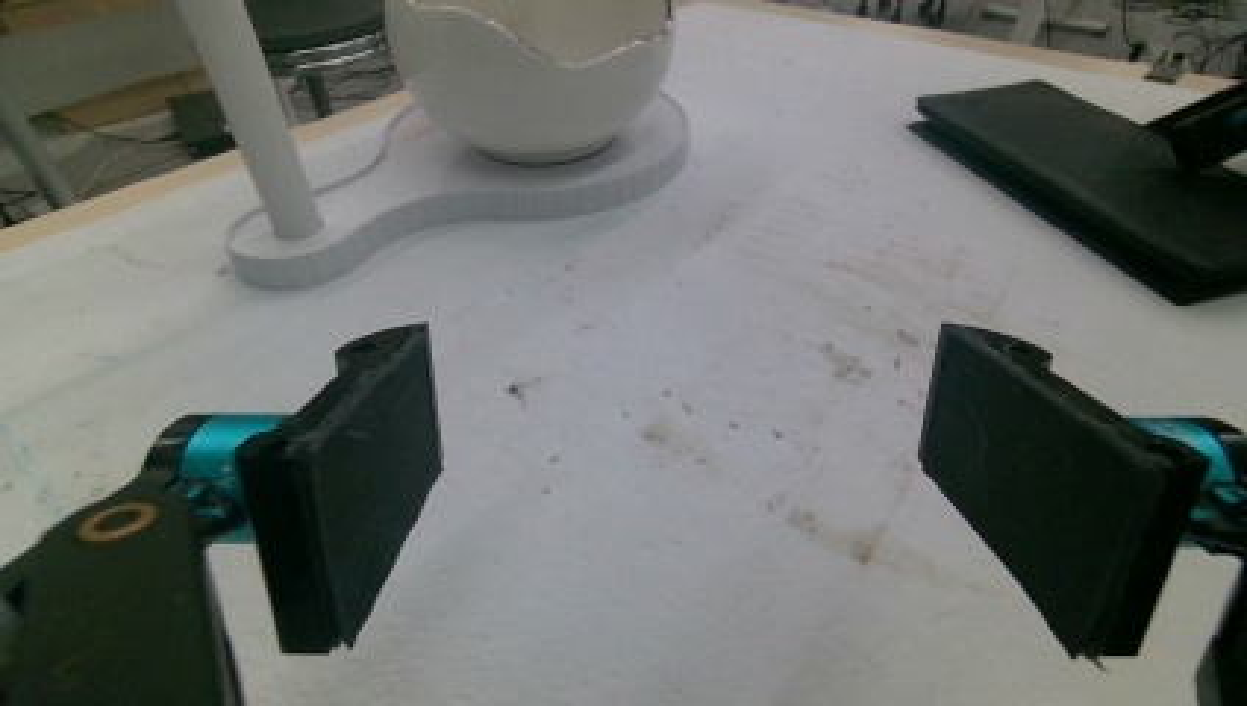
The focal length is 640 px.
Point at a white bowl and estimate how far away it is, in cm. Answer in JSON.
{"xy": [533, 75], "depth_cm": 26.6}
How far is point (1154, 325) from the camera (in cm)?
24.6
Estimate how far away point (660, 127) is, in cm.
35.9
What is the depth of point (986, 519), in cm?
9.0
